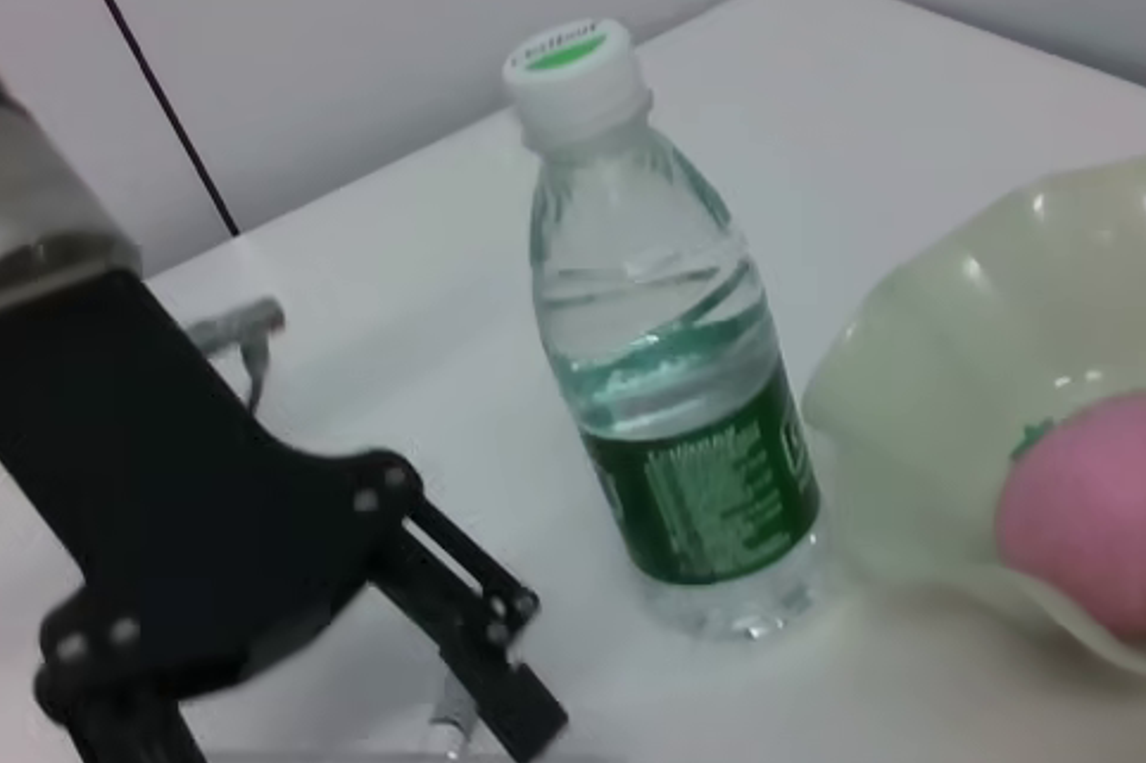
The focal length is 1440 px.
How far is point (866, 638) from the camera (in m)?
0.405
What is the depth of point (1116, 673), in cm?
36.9
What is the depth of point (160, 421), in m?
0.312
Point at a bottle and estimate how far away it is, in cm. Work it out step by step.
Pixel: (657, 329)
Endpoints: (554, 375), (764, 291)
Size in pixels = √((764 - 554)² + (375 - 291)²) = 226 px
Physical size ≈ 5.8 cm
Distance = focal length × physical size / size in pixels = 1440 × 5.8 / 226 = 37.0 cm
